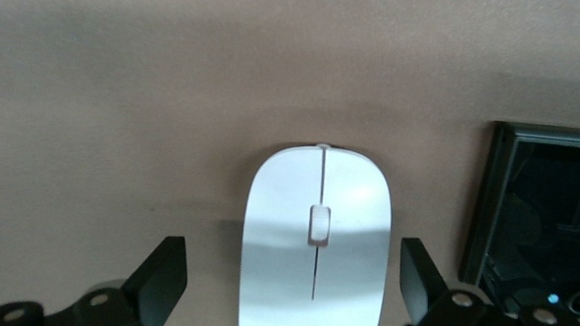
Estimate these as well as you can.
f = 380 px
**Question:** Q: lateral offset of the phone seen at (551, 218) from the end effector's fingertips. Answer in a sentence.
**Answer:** For the fingers to line up with the phone seen at (551, 218), the hand should shift 10.7 centimetres to the right.

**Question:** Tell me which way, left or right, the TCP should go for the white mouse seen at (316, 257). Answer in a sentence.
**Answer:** To reach the white mouse seen at (316, 257), the hand has to go right.

